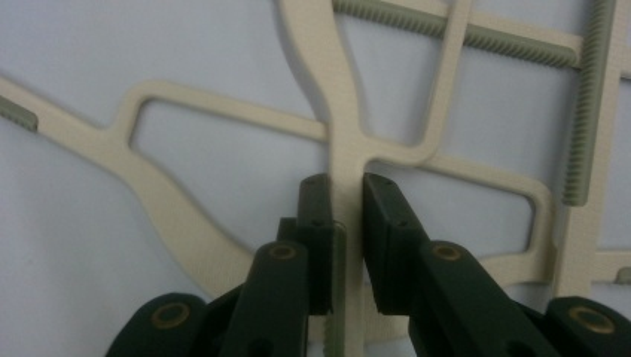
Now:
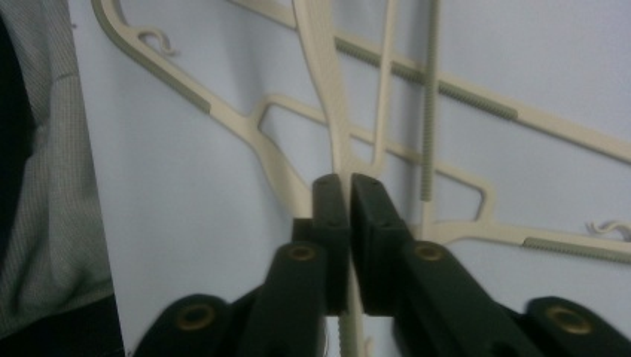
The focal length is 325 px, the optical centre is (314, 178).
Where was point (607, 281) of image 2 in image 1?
out of view
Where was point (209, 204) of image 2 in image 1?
[60, 293]
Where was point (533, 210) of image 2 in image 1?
[621, 217]
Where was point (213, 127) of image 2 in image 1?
[52, 154]
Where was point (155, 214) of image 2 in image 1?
out of view
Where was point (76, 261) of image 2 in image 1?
out of view
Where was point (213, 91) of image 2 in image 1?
[45, 91]
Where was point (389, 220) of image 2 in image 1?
on the gripper
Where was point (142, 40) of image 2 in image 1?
out of view
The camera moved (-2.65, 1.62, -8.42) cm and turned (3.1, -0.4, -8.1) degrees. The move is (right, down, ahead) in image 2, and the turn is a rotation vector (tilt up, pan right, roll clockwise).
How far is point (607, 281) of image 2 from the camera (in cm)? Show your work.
Match in image 1: out of view, so can't triangulate
Depth by eye ~ 19.5 cm
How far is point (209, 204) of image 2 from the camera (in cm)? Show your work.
Match in image 1: (60, 293)
Lens distortion: small
Without the rotation = (60, 293) rotated by (-3.1, 0.4, 8.1) degrees = (44, 275)
Shift in x = 44 - 209 = -165 px
Pixels from centre = 44 - 314 = -270 px
Depth = (focal length * move right - pixels from centre * move ahead) / shift = (325 * (-2.65) - (-270) * (-8.42)) / (-165) = (-861.25 - 2273.4) / (-165) = -3134.65 / (-165) = 19.0 cm
